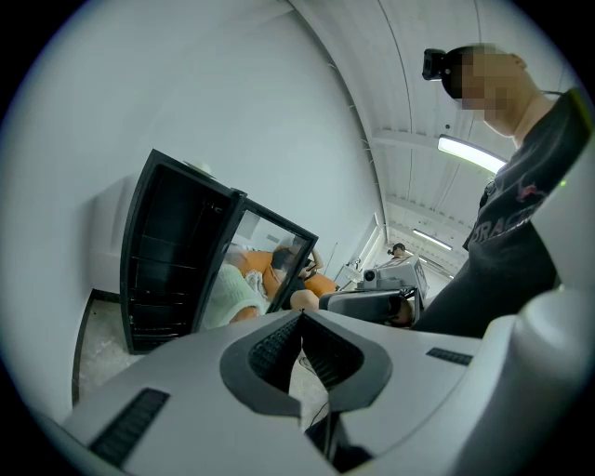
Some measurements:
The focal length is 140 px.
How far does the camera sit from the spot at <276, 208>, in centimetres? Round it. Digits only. 130
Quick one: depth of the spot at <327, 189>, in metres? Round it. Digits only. 1.71
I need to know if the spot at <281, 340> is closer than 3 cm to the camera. no
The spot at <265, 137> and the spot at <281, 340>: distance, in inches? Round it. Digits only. 49
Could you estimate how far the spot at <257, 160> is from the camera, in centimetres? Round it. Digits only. 98
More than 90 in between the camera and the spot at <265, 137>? no
